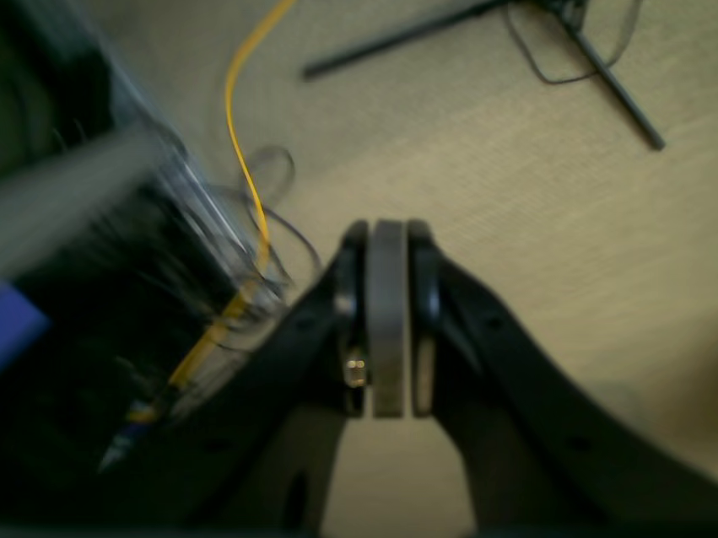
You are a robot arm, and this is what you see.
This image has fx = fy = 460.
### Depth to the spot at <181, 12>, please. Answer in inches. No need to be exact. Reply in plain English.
The scene depth at the spot at <181, 12> is 12 inches.

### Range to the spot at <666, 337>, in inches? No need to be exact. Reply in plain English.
The range from the camera to the spot at <666, 337> is 16 inches.

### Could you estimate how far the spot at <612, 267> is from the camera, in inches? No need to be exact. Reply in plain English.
The distance from the camera to the spot at <612, 267> is 15 inches.

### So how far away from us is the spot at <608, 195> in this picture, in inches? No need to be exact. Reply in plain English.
The camera's distance to the spot at <608, 195> comes out to 14 inches.

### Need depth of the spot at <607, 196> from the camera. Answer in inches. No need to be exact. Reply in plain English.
The z-distance from the camera to the spot at <607, 196> is 14 inches.

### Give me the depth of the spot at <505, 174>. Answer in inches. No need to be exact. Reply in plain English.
The camera sees the spot at <505, 174> at a depth of 13 inches.

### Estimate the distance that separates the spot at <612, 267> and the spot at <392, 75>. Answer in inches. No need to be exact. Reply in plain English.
The spot at <612, 267> and the spot at <392, 75> are 9 inches apart.

